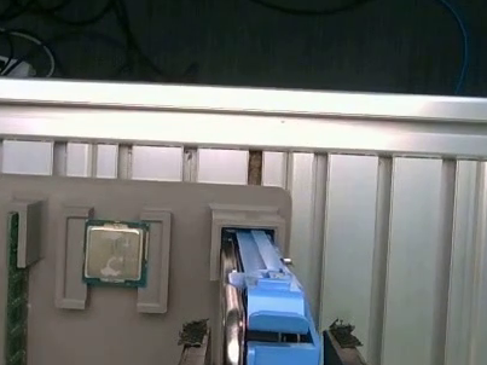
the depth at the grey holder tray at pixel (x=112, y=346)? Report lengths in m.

0.29m

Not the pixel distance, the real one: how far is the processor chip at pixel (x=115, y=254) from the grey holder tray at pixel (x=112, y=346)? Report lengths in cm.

6cm

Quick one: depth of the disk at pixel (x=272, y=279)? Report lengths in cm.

15cm

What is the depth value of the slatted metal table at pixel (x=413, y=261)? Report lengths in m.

0.29m

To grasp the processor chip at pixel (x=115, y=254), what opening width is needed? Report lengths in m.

0.04m

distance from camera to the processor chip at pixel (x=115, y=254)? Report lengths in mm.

272mm

